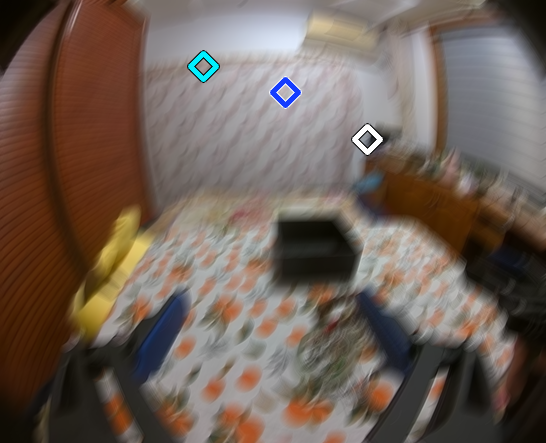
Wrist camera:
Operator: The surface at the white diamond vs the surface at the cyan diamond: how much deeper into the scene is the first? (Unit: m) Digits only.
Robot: 0.55
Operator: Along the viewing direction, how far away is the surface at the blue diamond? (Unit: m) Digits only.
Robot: 1.80
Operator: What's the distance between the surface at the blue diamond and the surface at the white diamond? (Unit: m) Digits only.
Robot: 1.07
